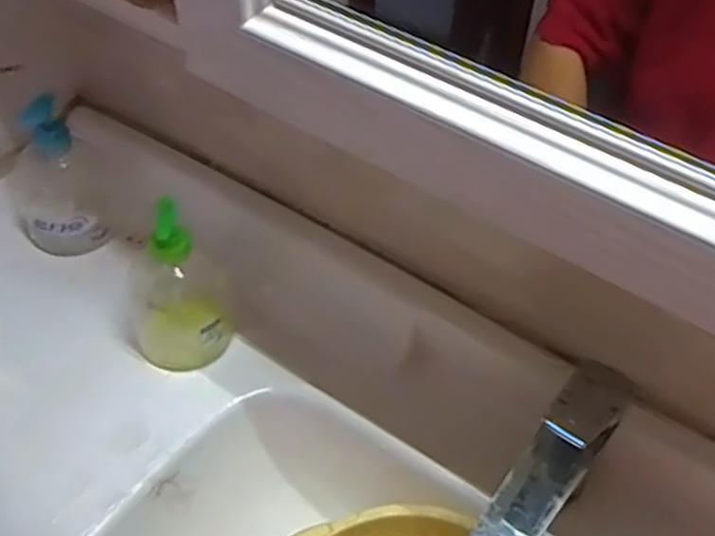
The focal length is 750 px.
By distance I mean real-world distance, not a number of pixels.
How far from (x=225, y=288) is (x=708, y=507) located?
0.463m

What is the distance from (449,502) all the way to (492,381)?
0.378ft

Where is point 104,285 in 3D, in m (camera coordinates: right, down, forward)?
(-0.247, 0.018, 0.753)

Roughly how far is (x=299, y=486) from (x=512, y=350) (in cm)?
22.8

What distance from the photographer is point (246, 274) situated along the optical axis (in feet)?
2.320

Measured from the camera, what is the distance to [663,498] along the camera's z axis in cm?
64.1

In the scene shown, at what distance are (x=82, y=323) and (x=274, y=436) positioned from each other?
21.6 centimetres

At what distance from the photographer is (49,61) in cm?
76.0

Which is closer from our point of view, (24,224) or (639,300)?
(639,300)

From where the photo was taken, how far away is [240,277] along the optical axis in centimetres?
70.3

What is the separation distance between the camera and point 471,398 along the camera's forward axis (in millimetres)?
688

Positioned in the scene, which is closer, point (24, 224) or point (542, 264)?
point (542, 264)

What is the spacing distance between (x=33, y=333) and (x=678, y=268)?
58.8 centimetres

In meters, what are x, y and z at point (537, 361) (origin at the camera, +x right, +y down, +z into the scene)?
(0.164, 0.085, 0.672)

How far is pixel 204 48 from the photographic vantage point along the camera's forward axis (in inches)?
18.01

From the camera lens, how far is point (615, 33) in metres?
0.725

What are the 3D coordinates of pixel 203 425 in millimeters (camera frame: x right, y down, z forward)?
(-130, 136, 649)

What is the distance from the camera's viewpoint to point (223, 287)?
0.695 meters

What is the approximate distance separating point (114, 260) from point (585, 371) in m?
0.486

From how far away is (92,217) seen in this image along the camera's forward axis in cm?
74.0
